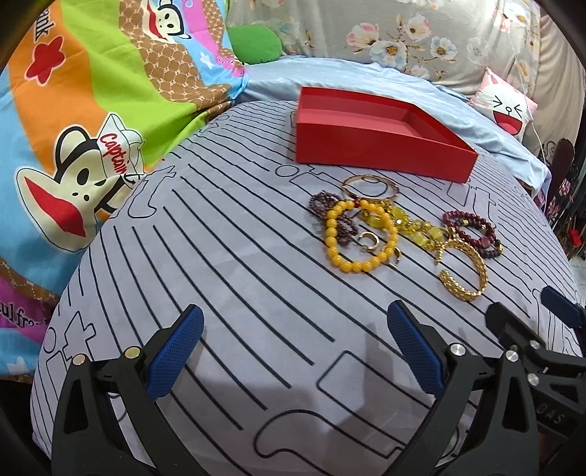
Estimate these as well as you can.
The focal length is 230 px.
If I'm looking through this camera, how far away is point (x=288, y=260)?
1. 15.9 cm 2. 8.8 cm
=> 1.
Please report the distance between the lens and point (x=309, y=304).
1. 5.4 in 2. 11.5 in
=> 1.
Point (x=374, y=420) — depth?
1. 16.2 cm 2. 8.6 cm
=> 2.
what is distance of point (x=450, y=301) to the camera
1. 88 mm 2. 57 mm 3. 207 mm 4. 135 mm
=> 4.
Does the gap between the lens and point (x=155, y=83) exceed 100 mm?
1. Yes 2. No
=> 1.
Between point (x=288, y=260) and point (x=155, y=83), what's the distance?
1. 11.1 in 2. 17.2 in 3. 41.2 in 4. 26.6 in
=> 2.
